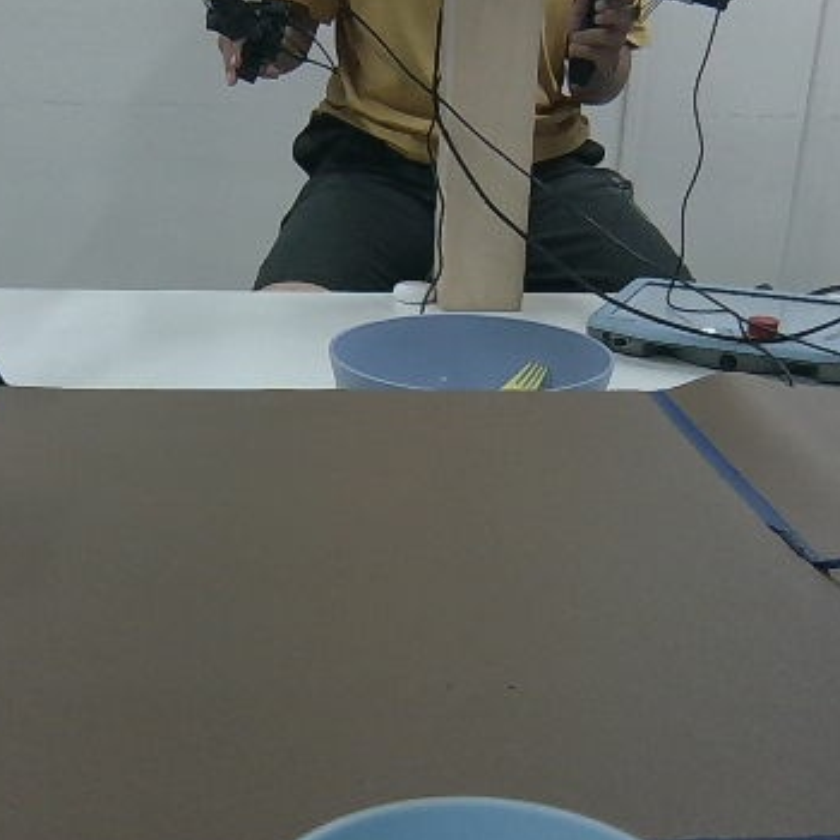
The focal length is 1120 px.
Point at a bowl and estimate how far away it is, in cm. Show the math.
Position in the image: (440, 349)
Endpoints: (330, 351), (608, 351)
Apparent span = 608 − 330 = 278 px
True span ≈ 19.7 cm
Depth = focal length × true span ÷ apparent span = 1120 × 19.7 ÷ 278 = 79.4 cm
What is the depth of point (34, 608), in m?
0.423
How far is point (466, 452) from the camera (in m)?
0.582
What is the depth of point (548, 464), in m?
0.567
